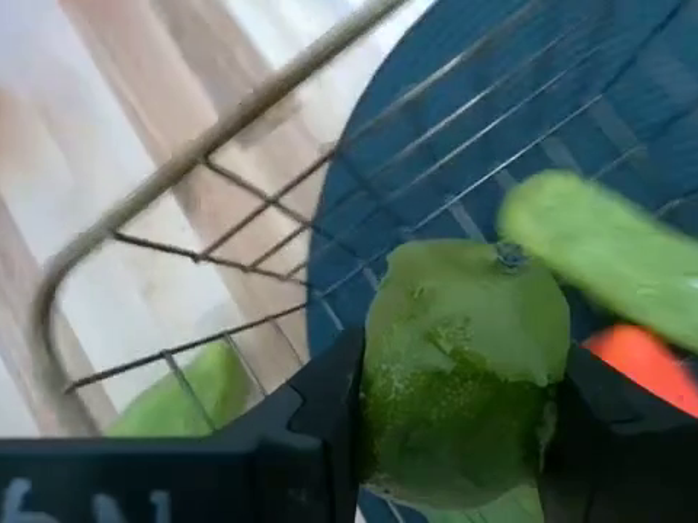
Checking the spot at pixel <586, 201> against the lime located at <461, 371>, the farther from the camera turns out to be the spot at pixel <586, 201>.
The camera sees the spot at pixel <213, 297> at a depth of 247 mm.
In camera coordinates, the spot at pixel <165, 103> has a depth of 259 mm.
